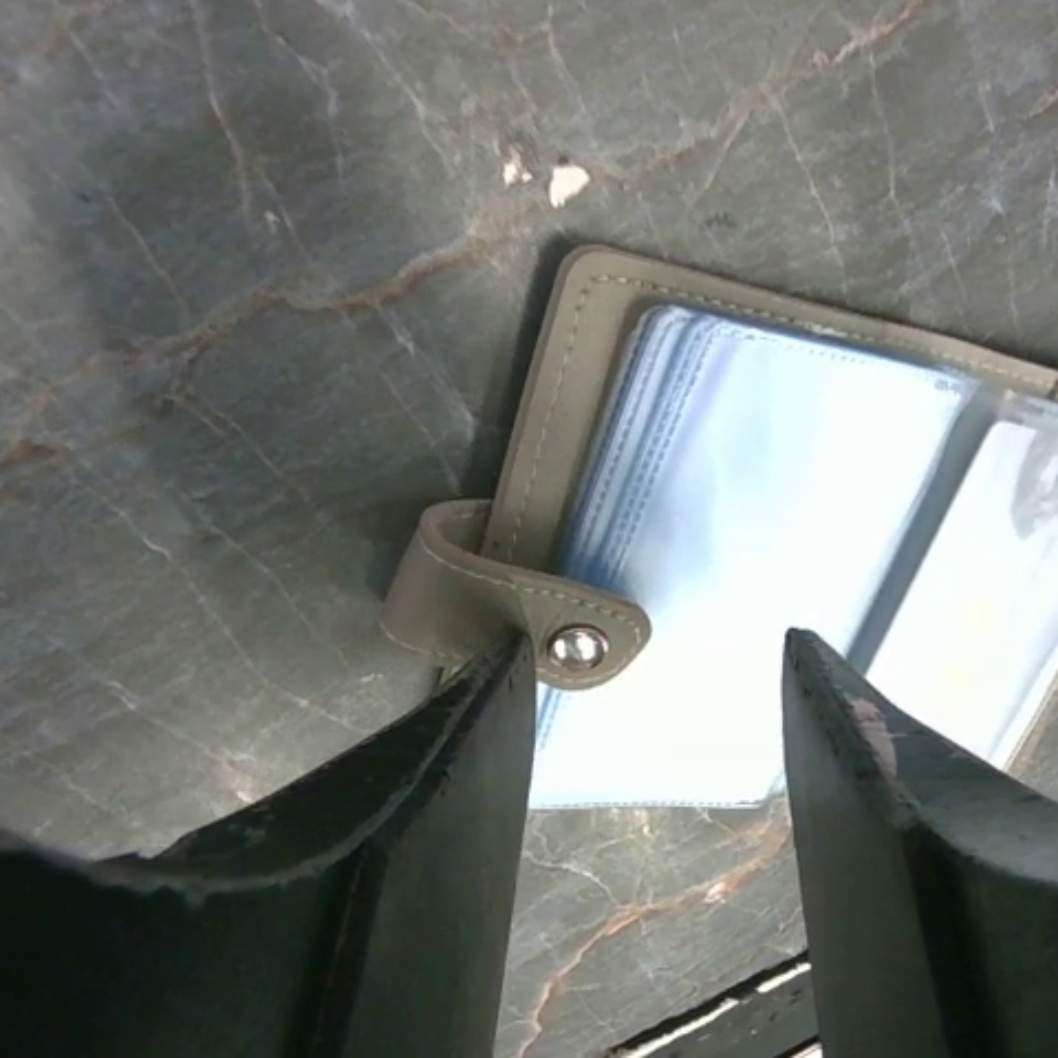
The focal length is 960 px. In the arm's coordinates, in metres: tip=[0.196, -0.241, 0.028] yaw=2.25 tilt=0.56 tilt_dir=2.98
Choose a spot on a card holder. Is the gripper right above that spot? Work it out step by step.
Card holder: pixel (776, 516)
Spot straight below the gripper: (645, 638)
Error right in the picture ~ 0.028 m
Error up in the picture ~ 0.011 m
Picture right, in the arm's axes = (cos(yaw), sin(yaw)) = (cos(2.25), sin(2.25)) = (-0.628, 0.778)
Picture up, in the arm's axes = (-sin(yaw), cos(yaw)) = (-0.778, -0.628)
Move = error right * picture right + error up * picture up = 0.028 * (-0.628, 0.778) + 0.011 * (-0.778, -0.628) = (-0.026, 0.015) m
New position = tip + move = (0.196, -0.241) + (-0.026, 0.015) = (0.170, -0.226) m
Length of the move = sqrt((-0.026)**2 + 0.015**2) = 0.030 m
Lined up (within 0.02 m)? 0.030 >= 0.02, so no
